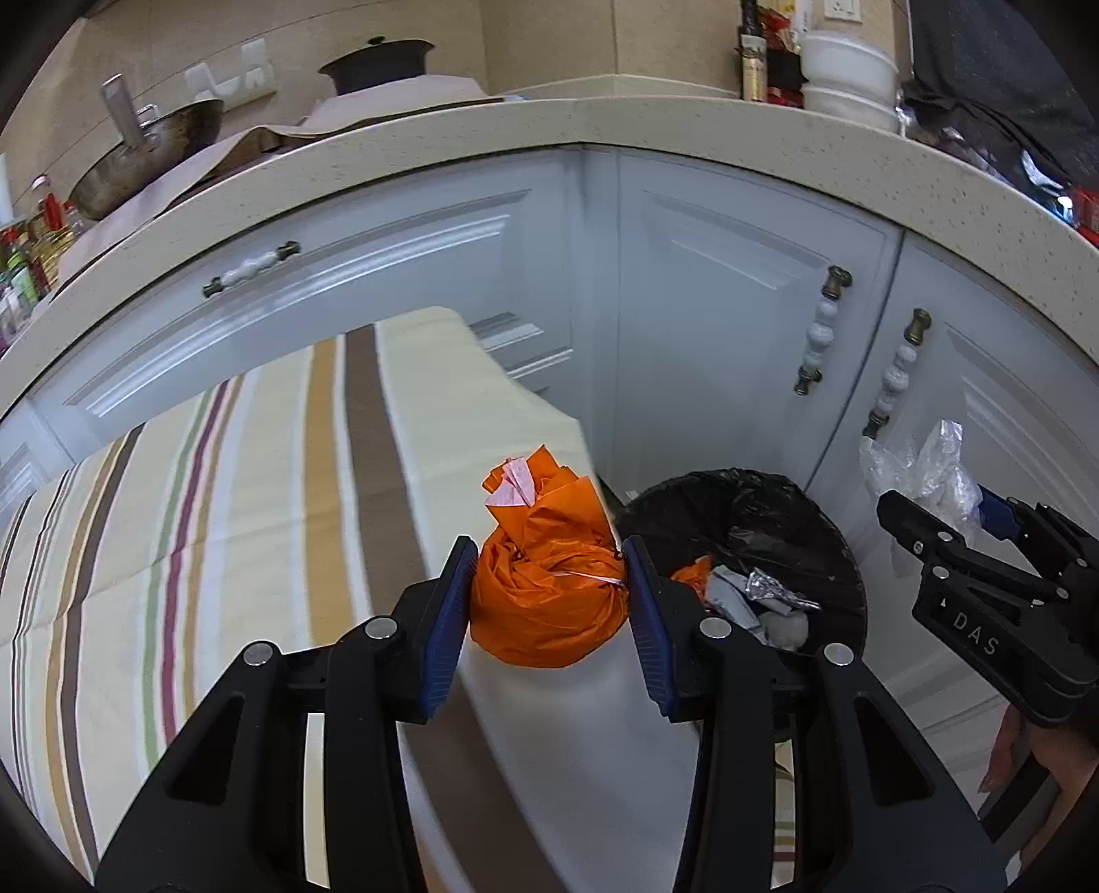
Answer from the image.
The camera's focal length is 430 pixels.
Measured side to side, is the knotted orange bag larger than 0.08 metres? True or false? false
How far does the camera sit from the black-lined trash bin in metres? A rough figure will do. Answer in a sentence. Along the camera's viewing axis, the black-lined trash bin is 0.42 metres out.
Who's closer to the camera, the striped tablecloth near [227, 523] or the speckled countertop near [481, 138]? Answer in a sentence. Comparing the striped tablecloth with the speckled countertop, the nearer to the camera is the striped tablecloth.
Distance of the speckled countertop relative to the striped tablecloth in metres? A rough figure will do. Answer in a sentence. From the striped tablecloth to the speckled countertop it is 0.43 metres.
